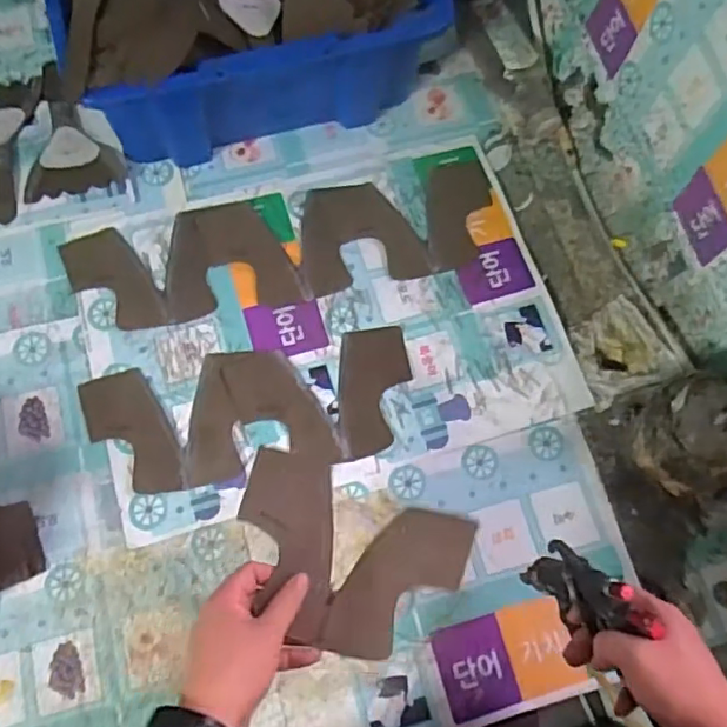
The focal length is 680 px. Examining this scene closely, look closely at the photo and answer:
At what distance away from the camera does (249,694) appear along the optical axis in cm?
45.5

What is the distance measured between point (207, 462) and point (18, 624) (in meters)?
0.23

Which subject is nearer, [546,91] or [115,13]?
[115,13]

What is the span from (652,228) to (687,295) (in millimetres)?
88

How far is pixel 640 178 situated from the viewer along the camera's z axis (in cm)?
79.8

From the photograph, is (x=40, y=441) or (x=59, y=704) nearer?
(x=59, y=704)

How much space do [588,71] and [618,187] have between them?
152 millimetres

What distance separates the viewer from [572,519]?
71.7cm

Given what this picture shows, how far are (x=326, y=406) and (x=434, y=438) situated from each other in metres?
0.12

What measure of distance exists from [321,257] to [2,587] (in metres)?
0.48

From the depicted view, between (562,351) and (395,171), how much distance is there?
12.07 inches

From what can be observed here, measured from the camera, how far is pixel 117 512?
694mm

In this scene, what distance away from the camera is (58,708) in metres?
0.63

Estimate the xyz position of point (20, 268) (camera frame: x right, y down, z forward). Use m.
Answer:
(-0.400, -0.110, 0.793)

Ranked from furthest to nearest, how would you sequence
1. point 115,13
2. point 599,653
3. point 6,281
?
point 6,281 > point 115,13 > point 599,653

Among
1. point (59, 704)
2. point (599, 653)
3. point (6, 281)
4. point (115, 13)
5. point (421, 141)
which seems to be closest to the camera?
point (599, 653)

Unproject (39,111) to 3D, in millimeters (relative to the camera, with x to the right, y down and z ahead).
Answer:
(-416, -324, 873)

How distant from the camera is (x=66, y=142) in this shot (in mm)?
850

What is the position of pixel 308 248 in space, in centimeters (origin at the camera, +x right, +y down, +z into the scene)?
(-6.5, -13.7, 81.1)

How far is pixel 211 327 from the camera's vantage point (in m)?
0.77

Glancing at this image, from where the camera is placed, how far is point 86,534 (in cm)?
68.6

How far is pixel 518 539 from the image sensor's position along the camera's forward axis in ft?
2.32

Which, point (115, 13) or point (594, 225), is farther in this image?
point (594, 225)
